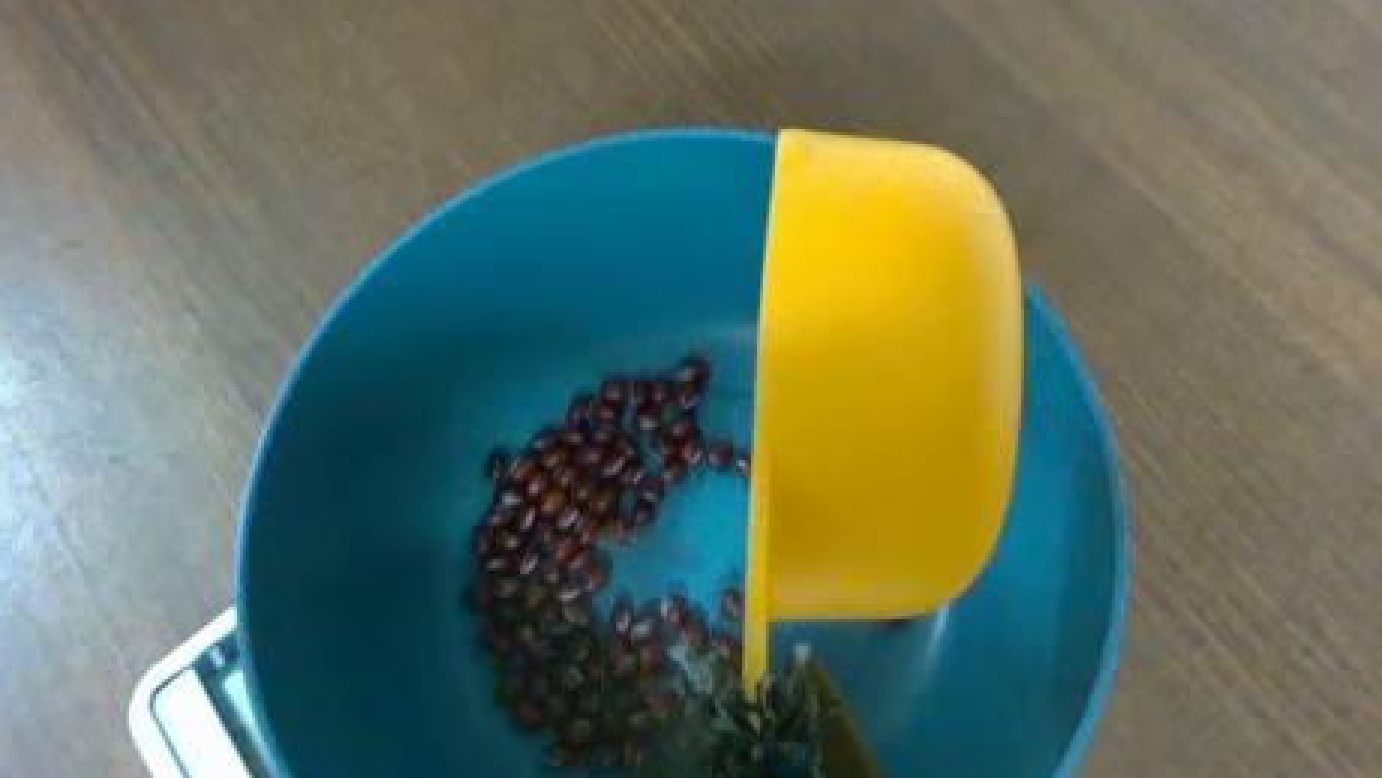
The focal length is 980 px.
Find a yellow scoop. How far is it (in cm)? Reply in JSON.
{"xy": [890, 280], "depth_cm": 10.5}
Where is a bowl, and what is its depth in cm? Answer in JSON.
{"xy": [578, 274], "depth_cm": 24.4}
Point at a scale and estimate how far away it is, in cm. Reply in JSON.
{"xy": [211, 716], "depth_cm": 25.0}
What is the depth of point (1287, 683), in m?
0.271
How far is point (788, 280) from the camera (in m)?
0.104
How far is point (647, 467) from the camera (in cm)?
25.2
